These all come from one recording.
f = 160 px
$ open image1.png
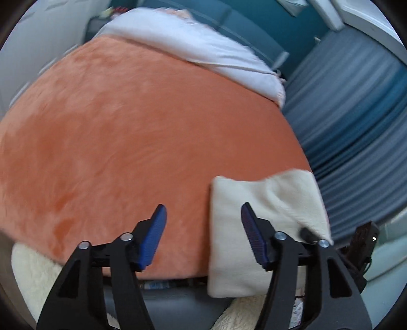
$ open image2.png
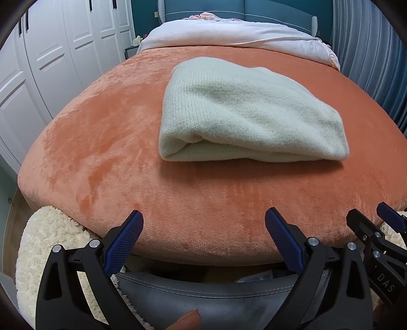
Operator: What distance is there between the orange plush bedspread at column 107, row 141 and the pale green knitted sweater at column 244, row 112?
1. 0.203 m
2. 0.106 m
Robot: 1.
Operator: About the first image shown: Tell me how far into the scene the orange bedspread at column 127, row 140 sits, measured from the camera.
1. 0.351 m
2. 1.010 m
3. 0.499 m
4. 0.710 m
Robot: 1.
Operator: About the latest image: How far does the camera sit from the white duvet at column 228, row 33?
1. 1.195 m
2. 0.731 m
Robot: 2.
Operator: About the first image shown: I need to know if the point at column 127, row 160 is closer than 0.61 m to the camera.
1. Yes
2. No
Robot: 1.
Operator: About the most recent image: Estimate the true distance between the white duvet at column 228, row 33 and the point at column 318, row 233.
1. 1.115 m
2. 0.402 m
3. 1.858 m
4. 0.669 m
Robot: 1.
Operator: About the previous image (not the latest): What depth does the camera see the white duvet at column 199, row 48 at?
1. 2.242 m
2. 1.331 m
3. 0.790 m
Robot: 3.
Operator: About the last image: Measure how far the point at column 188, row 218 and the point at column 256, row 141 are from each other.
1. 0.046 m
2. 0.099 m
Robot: 2.
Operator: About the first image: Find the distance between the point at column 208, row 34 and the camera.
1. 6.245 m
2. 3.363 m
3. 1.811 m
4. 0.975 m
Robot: 4.
